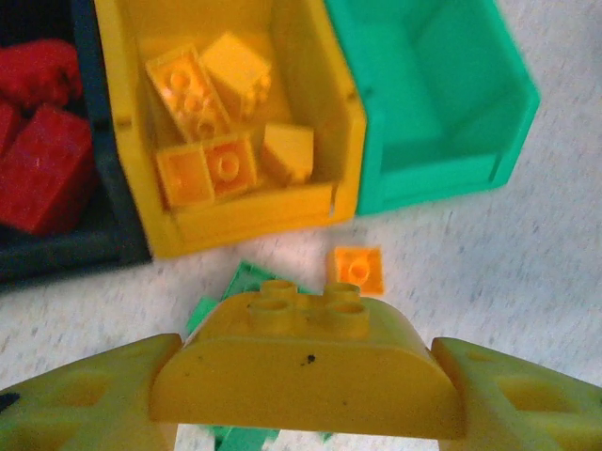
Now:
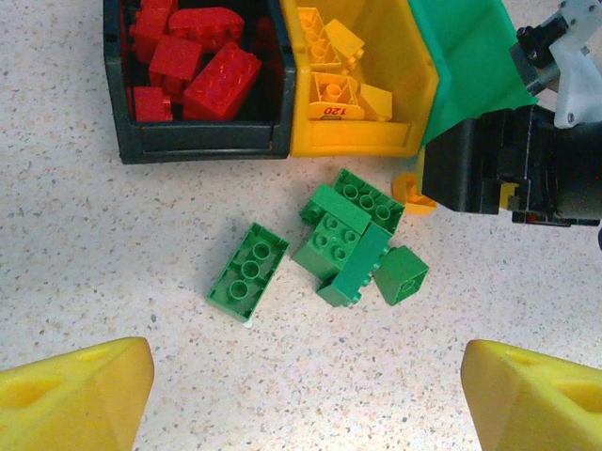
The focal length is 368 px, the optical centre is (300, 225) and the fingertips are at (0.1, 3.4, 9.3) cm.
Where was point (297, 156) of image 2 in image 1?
[167, 256]
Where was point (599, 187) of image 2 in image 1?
out of view
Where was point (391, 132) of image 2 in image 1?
[307, 200]
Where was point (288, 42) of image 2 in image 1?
[106, 109]
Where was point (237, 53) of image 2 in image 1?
[56, 122]
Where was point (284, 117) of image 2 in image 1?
[125, 218]
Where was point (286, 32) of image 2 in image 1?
[106, 90]
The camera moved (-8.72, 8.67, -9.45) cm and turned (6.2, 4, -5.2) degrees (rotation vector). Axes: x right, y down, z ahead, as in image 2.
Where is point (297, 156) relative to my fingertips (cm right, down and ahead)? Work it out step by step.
Match in image 1: (167, 256)
Lens distortion: small
Without the rotation = (167, 256) rotated by (-6.2, -4, 5.2) degrees = (131, 284)
Disparity in x = 131 - 297 = -166 px
Pixels from centre = 131 - 300 = -169 px
Depth = (focal length * move right - pixels from centre * move ahead) / disparity = (368 * (-8.72) - (-169) * (-9.45)) / (-166) = (-3208.96 - 1597.05) / (-166) = -4806.01 / (-166) = 29.0 cm
Right of the camera = (x - centre x) * depth / focal length = (297 - 300) * 29.0 / 368 = -0.2 cm
Down from the camera = (y - centre y) * depth / focal length = (156 - 225) * 29.0 / 368 = -5.4 cm
From the fingertips = (right, down, depth) - fingertips = (-0.2, -5.4, 29.0) - (0.1, 3.4, 9.3) = (-0.3, -8.8, 19.7) cm
Between the fingers? no
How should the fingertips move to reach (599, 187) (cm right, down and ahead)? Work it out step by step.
Match in image 1: out of view, so can't triangulate
Estimated depth ~ 19.2 cm
Right of the camera ~ 15.8 cm
Down from the camera ~ -2.0 cm
From the fingertips = (right, down, depth) - fingertips = (15.8, -2.0, 19.2) - (0.1, 3.4, 9.3) = (15.7, -5.4, 9.9) cm
Between the fingers? no
